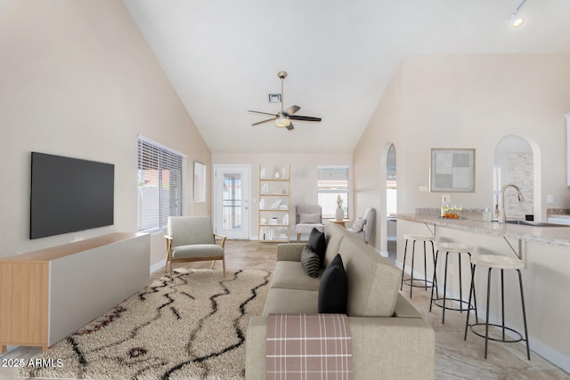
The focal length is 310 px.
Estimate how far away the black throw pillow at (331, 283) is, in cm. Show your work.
Edge pixels: (337, 253), (335, 314)
Real size ~ 33.7 cm
Size in the image = sqrt((337 - 335)**2 + (314 - 253)**2) = 61 px
Distance = focal length * real size / size in the image = 310 * 33.7 / 61 = 171.3 cm
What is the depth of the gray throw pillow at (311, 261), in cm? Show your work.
Edge pixels: (303, 247), (318, 276)
Real size ~ 31.4 cm
Size in the image = sqrt((318 - 303)**2 + (276 - 247)**2) = 33 px
Distance = focal length * real size / size in the image = 310 * 31.4 / 33 = 295.0 cm
